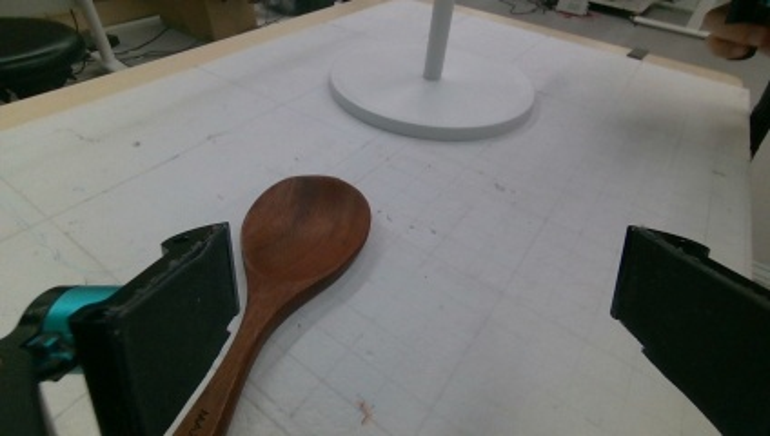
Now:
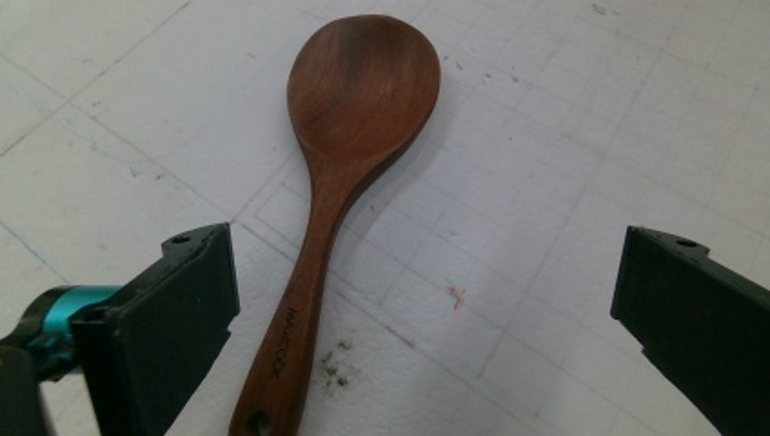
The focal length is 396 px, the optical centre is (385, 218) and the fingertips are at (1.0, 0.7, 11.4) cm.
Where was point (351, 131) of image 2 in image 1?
[290, 259]
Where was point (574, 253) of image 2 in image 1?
[475, 376]
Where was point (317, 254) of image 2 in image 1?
[239, 360]
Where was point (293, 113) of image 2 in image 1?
[244, 241]
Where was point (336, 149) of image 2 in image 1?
[275, 272]
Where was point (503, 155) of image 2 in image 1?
[419, 289]
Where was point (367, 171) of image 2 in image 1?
[298, 291]
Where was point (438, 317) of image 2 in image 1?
[345, 431]
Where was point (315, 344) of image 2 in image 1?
out of view
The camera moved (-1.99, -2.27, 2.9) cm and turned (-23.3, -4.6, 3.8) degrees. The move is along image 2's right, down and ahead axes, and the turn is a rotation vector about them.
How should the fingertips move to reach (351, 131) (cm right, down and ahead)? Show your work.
In image 1: (290, 259)
Lens distortion: small
Corrected for the turn = (290, 259) rotated by (23.3, 4.6, -3.8) degrees = (318, 100)
Shift in x = 318 − 351 = -33 px
Pixels from centre = 318 − 385 = -67 px
Depth = (focal length × move right − pixels from centre × move ahead) ÷ shift = (396 × (-1.99) − (-67) × 2.9) ÷ (-33) = (-788.04 − (-194.3)) ÷ (-33) = -593.74 ÷ (-33) = 18.0 cm
Right of the camera = (x − centre x) × depth ÷ focal length = (351 − 385) × 18.0 ÷ 396 = -1.5 cm
Down from the camera = (y − centre y) × depth ÷ focal length = (131 − 218) × 18.0 ÷ 396 = -4.0 cm
From the fingertips = (right, down, depth) − fingertips = (-1.5, -4.0, 18.0) − (1.0, 0.7, 11.4) = (-2.5, -4.7, 6.6) cm
Between the fingers? no
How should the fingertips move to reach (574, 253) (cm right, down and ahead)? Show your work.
In image 1: (475, 376)
Lens distortion: small
Corrected for the turn = (475, 376) rotated by (23.3, 4.6, -3.8) degrees = (507, 202)
Shift in x = 507 − 574 = -67 px
Pixels from centre = 507 − 385 = 122 px
Depth = (focal length × move right − pixels from centre × move ahead) ÷ shift = (396 × (-1.99) − 122 × 2.9) ÷ (-67) = (-788.04 − 353.8) ÷ (-67) = -1141.84 ÷ (-67) = 17.0 cm
Right of the camera = (x − centre x) × depth ÷ focal length = (574 − 385) × 17.0 ÷ 396 = 8.1 cm
Down from the camera = (y − centre y) × depth ÷ focal length = (253 − 218) × 17.0 ÷ 396 = 1.5 cm
From the fingertips = (right, down, depth) − fingertips = (8.1, 1.5, 17.0) − (1.0, 0.7, 11.4) = (7.1, 0.8, 5.6) cm
Between the fingers? no
